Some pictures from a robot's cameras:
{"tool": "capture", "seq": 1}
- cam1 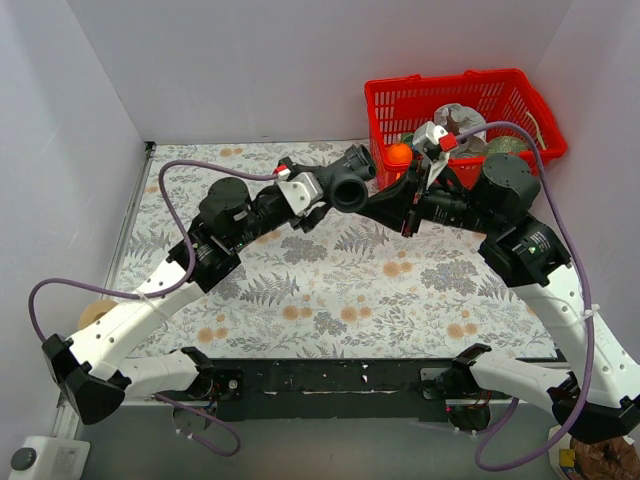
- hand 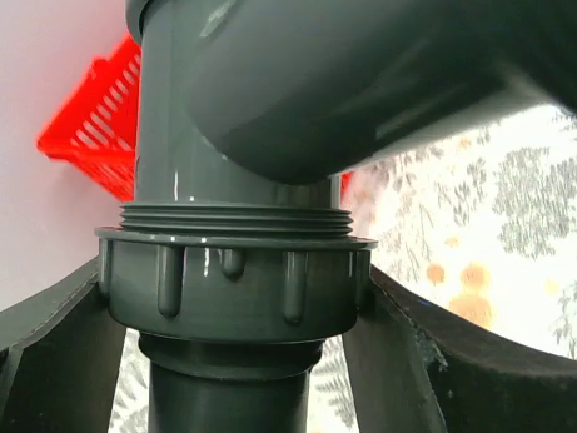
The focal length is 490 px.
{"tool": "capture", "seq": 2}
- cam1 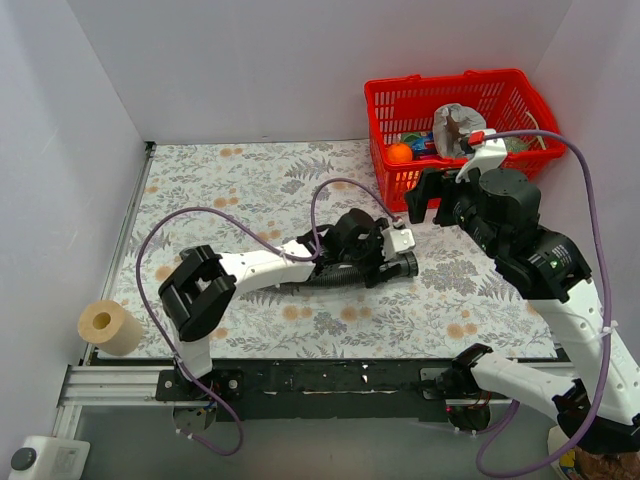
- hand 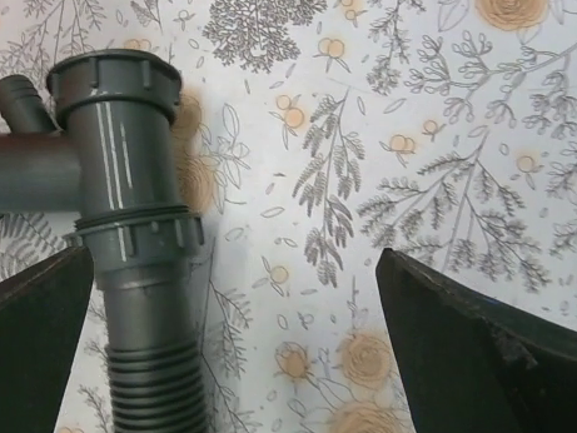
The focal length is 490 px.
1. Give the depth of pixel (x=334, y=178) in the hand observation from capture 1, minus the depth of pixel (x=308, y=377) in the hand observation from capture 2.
-155mm
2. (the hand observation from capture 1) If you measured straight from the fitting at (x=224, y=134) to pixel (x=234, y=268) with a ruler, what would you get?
27mm
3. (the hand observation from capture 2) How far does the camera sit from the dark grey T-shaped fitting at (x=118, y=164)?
217mm
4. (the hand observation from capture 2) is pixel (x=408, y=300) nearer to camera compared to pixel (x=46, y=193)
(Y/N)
Y
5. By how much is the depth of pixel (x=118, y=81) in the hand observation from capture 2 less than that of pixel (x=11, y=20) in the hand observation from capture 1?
334mm
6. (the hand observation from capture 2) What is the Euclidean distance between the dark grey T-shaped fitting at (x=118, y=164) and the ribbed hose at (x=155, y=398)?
107mm
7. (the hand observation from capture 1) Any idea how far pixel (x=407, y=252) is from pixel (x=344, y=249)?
488mm
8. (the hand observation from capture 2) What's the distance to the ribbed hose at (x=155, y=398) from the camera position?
219mm
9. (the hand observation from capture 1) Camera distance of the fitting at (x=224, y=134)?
97mm
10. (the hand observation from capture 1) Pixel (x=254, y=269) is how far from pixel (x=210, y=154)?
26mm
